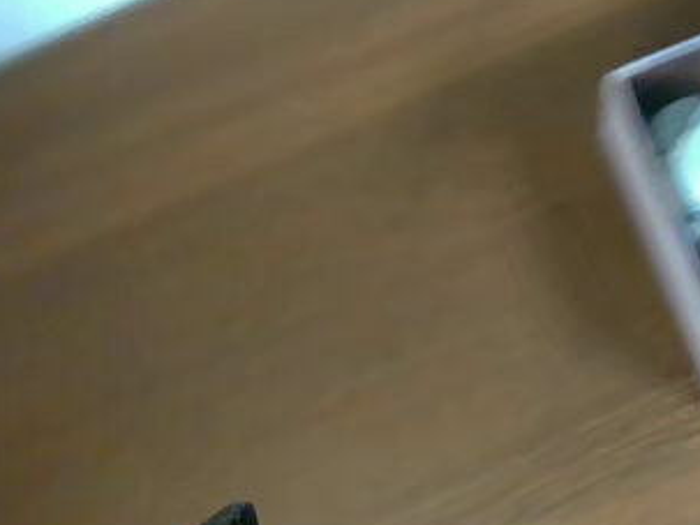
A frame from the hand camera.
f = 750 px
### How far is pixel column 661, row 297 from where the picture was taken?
About 42.2 centimetres

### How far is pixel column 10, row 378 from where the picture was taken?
About 54.7 centimetres

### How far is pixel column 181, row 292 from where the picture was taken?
About 51.9 centimetres

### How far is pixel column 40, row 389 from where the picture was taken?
About 53.8 centimetres

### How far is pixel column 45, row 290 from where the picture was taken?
About 55.0 centimetres

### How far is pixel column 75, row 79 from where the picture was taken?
About 57.1 centimetres

